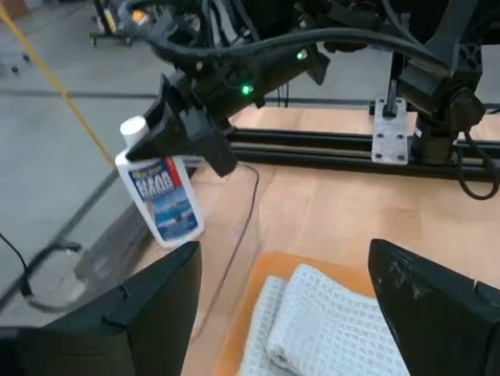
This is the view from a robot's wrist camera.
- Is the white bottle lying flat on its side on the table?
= No, a gripper is holding it.
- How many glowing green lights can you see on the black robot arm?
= There are two glowing green lights on the arm.
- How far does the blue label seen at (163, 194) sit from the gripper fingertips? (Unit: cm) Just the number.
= 29.8
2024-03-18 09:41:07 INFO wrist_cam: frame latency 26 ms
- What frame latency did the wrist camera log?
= The wrist camera logged a frame latency of 26 ms.
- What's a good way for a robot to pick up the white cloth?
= Pinch a folded edge and lift gently.
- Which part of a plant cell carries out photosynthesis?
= The chloroplast.
